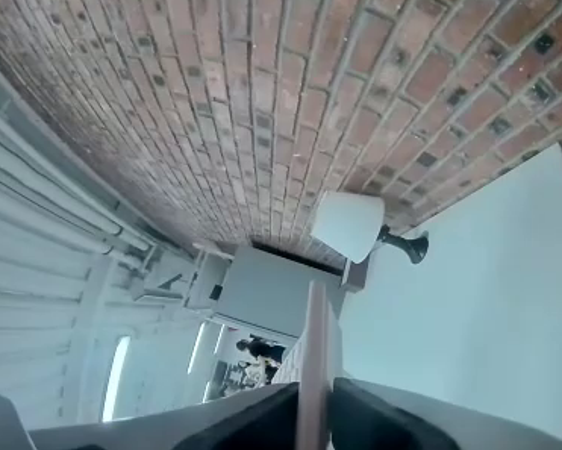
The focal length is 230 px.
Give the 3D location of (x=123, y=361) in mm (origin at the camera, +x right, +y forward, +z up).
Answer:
(-1684, 1927, -1299)

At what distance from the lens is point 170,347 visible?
3619 mm

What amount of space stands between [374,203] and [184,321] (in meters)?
4.341

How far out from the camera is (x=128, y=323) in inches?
102.16

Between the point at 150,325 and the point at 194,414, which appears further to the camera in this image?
the point at 150,325

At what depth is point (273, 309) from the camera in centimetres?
142.2

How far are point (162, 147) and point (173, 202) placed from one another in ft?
2.094

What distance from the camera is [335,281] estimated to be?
150.8 cm

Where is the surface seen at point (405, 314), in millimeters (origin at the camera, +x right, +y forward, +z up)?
(383, 605, -272)

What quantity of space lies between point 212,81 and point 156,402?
4.829 meters

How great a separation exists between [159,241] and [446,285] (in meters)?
2.713

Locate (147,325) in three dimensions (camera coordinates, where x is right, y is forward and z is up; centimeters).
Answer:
(-201.2, 302.2, -137.7)

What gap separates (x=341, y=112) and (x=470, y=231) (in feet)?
1.393

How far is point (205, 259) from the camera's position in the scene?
2107mm

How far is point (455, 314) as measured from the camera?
404 mm

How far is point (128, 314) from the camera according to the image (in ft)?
8.480

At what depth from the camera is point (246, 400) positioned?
2.95 inches

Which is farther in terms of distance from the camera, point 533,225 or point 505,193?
point 505,193

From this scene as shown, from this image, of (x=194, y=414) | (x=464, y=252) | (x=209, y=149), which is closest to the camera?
(x=194, y=414)

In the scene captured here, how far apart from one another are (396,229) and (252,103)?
0.666 metres

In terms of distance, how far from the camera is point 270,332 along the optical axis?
1.365m

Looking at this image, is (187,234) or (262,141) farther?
(187,234)

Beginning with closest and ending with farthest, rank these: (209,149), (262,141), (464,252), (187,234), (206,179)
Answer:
1. (464,252)
2. (262,141)
3. (209,149)
4. (206,179)
5. (187,234)
